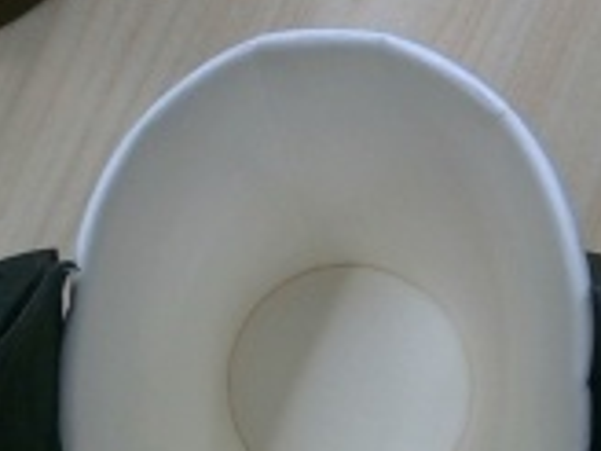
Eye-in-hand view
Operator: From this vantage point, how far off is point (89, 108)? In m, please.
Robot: 0.202 m
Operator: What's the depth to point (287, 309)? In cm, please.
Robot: 14.6 cm
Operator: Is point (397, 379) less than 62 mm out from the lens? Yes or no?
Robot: no
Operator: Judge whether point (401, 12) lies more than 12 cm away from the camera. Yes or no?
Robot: yes
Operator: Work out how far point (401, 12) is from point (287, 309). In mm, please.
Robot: 91 mm
